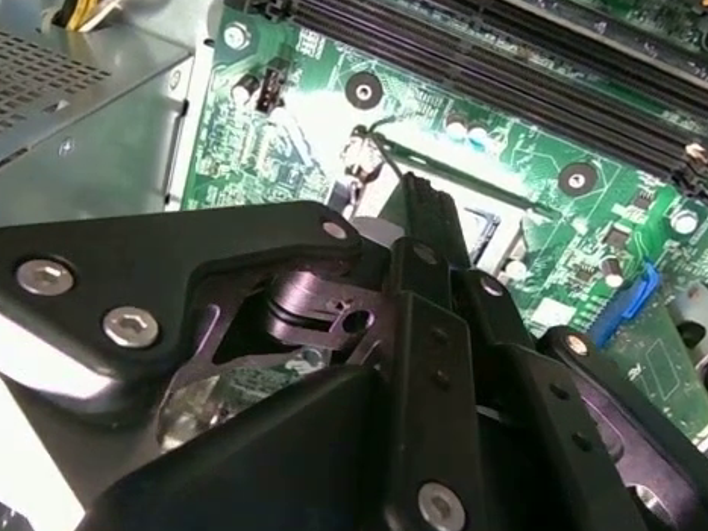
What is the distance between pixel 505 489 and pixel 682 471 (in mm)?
37

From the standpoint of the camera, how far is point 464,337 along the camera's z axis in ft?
0.318

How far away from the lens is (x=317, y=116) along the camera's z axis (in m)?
0.198

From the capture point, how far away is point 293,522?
6.3cm

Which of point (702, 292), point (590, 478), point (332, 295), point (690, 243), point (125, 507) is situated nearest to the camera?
point (125, 507)

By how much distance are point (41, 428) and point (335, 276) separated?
58 mm

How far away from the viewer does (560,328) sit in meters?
0.124

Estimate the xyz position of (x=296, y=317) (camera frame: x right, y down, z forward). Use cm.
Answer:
(-1.1, 1.0, 11.3)

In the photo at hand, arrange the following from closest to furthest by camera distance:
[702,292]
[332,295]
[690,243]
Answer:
[332,295]
[702,292]
[690,243]

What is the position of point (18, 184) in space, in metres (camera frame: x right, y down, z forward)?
(-0.071, -0.017, 0.130)

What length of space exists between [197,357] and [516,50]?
13.1cm

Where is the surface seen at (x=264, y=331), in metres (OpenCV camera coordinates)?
(-0.016, 0.012, 0.112)

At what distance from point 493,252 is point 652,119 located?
0.216 ft

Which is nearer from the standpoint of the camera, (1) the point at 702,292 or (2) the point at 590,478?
(2) the point at 590,478

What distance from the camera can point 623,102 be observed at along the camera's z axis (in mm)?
176

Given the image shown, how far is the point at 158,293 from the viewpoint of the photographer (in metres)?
0.079

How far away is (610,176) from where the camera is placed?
0.627 feet

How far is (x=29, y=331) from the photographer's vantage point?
67 millimetres

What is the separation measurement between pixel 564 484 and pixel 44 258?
0.071 m

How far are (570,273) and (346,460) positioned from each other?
16.2cm

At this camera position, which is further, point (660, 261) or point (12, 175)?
point (660, 261)

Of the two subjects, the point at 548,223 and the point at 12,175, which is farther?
the point at 548,223

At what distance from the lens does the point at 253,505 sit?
62 millimetres
